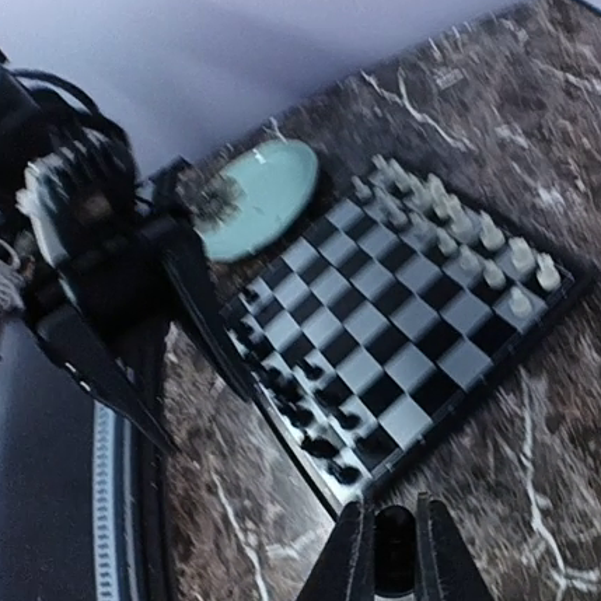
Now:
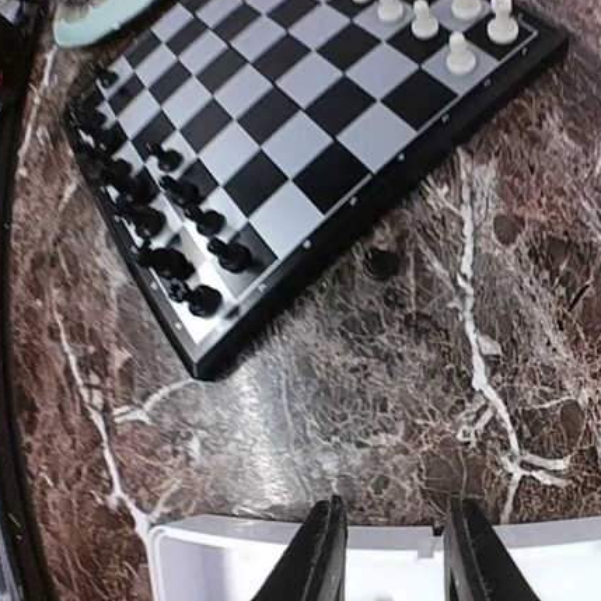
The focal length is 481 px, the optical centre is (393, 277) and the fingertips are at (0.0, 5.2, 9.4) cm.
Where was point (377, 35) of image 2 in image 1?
[460, 283]
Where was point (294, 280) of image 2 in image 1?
[411, 461]
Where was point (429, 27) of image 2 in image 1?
[496, 277]
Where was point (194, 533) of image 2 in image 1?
out of view
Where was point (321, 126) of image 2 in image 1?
[425, 354]
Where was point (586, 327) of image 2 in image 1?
out of view
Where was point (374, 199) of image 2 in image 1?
[465, 406]
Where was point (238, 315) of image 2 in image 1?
[371, 484]
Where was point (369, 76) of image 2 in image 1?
[456, 316]
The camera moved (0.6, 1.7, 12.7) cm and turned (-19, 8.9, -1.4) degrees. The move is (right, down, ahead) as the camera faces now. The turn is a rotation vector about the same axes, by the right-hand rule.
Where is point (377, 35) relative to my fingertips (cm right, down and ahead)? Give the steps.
In image 1: (460, 283)
Lens distortion: too large to triangulate
Depth ≈ 26.4 cm
Right of the camera ≈ -0.9 cm
Down from the camera ≈ -14.5 cm
From the fingertips = (right, down, depth) - fingertips = (-0.9, -14.5, 26.4) - (0.0, 5.2, 9.4) = (-0.9, -19.7, 17.0) cm
Is that point where the fingertips would close? no
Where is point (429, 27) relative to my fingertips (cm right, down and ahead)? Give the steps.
In image 1: (496, 277)
Lens distortion: too large to triangulate
Depth ≈ 25.3 cm
Right of the camera ≈ 2.1 cm
Down from the camera ≈ -14.5 cm
From the fingertips = (right, down, depth) - fingertips = (2.1, -14.5, 25.3) - (0.0, 5.2, 9.4) = (2.1, -19.7, 15.9) cm
Is that point where the fingertips would close? no
